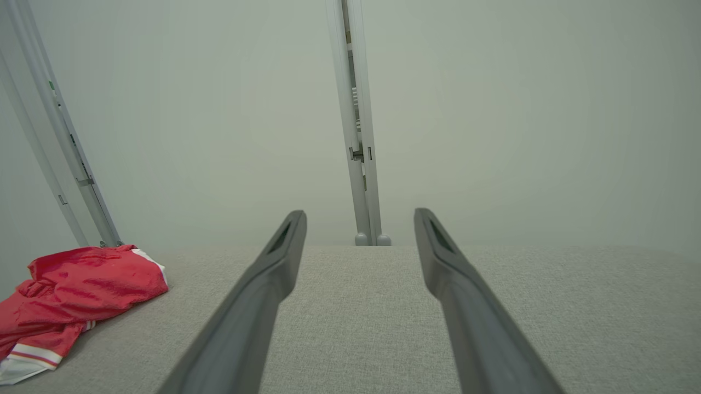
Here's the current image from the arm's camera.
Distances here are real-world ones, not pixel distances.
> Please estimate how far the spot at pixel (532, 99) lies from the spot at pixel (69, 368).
35.7 inches
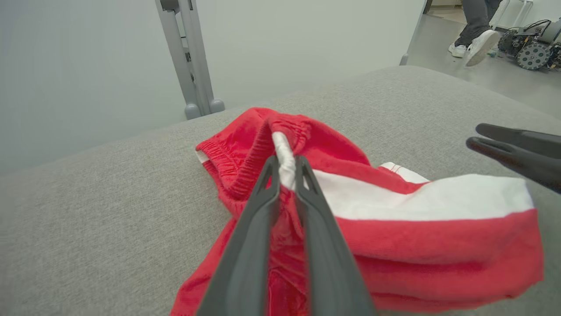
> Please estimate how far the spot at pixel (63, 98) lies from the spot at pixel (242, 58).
16.5 inches
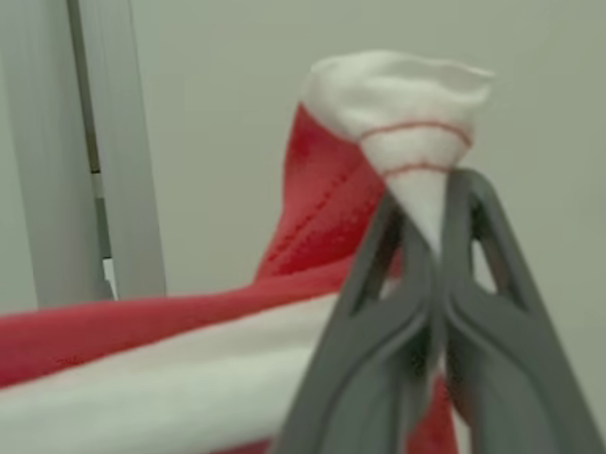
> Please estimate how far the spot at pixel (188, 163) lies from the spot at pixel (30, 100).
4.3 inches
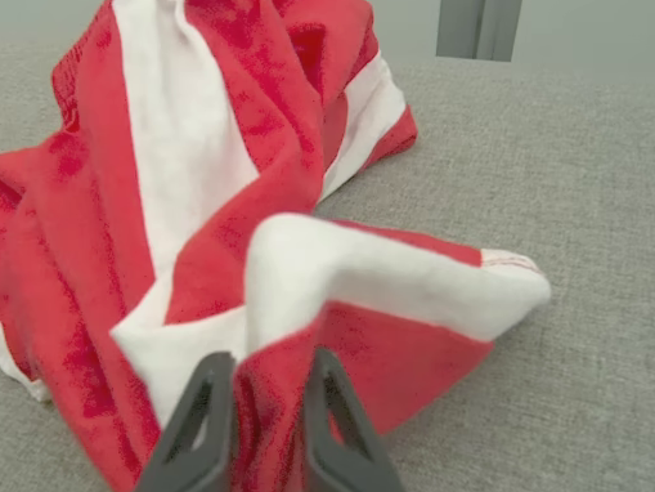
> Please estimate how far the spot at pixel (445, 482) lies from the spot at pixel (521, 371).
1.7 inches
